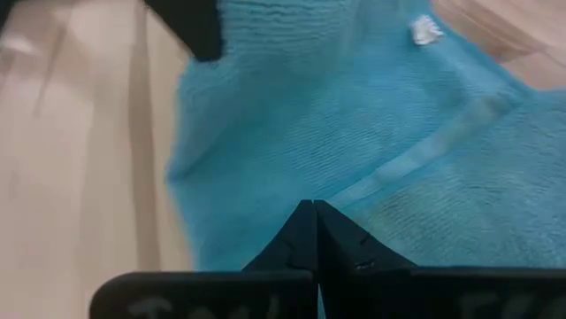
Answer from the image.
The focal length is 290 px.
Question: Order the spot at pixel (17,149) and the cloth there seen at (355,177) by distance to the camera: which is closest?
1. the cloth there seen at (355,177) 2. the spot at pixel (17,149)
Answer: 1. the cloth there seen at (355,177)

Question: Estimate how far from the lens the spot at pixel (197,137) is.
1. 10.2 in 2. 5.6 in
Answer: 2. 5.6 in

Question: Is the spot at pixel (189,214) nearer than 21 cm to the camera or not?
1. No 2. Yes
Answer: 2. Yes

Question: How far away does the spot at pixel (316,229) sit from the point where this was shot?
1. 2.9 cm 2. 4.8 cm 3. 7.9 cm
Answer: 3. 7.9 cm

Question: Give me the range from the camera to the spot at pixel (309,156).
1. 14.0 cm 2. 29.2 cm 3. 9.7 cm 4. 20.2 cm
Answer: 1. 14.0 cm

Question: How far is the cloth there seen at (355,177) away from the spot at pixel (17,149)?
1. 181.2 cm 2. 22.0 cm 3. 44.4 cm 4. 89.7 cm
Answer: 2. 22.0 cm

